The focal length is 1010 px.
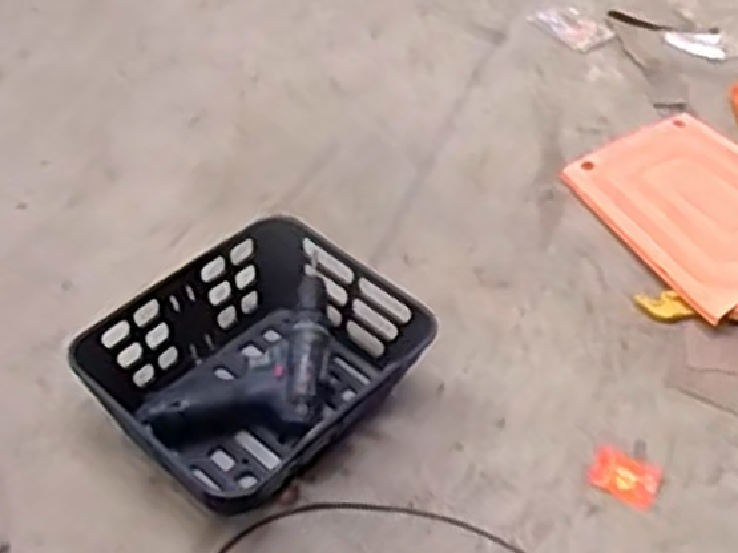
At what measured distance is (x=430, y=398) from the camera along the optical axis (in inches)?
45.43

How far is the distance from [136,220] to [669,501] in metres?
0.753

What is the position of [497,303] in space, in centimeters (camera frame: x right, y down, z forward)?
(16.1, 3.4, 126.5)

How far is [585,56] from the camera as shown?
1678mm

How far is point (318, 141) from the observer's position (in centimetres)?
146.2

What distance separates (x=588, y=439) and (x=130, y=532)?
0.505 m

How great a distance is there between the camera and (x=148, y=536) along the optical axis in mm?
1015

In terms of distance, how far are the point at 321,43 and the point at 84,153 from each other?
44.2 cm

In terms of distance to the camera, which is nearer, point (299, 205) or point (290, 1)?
point (299, 205)

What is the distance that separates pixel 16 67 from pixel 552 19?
2.890 ft

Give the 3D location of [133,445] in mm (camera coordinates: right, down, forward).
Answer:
(-251, 181, 1083)

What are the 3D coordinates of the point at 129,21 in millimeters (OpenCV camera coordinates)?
(-373, -397, 1580)

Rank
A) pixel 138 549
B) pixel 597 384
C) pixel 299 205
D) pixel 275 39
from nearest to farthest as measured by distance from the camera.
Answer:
pixel 138 549 < pixel 597 384 < pixel 299 205 < pixel 275 39

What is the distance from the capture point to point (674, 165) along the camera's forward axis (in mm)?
1413

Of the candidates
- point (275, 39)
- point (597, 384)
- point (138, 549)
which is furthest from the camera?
point (275, 39)

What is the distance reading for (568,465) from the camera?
1.111 meters

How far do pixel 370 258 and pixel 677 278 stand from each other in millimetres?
396

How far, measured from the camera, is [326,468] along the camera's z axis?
1.089 m

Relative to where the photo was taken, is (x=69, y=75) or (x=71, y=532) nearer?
(x=71, y=532)

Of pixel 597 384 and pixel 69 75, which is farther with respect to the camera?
pixel 69 75

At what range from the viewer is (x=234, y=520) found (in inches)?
40.66

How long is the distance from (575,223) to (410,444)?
444mm

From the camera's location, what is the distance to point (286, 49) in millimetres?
1603
